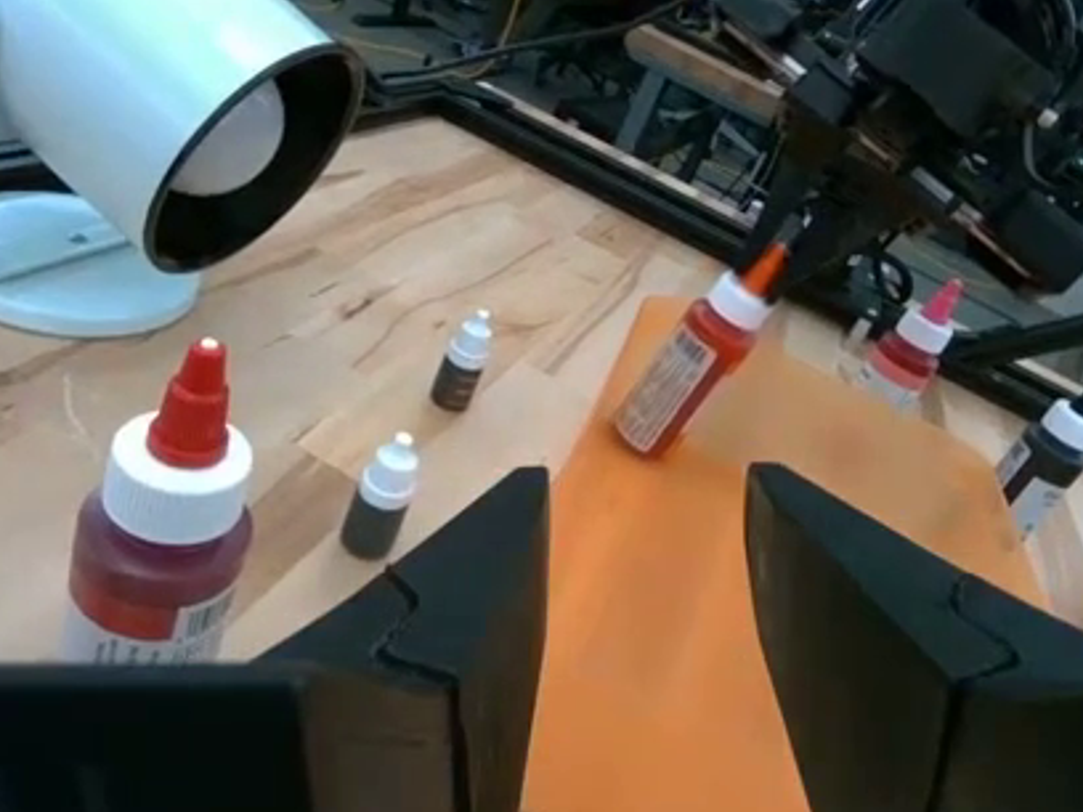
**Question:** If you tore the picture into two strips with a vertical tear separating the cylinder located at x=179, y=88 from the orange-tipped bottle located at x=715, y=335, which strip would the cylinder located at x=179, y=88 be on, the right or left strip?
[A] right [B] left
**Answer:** [B] left

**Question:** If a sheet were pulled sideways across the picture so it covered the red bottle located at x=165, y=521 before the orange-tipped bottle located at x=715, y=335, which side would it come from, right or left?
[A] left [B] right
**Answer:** [A] left

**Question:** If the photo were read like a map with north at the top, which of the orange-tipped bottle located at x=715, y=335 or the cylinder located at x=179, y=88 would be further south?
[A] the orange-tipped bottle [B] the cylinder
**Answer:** [A] the orange-tipped bottle

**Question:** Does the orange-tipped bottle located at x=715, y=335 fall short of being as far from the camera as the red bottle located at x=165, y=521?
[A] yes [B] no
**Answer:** [B] no

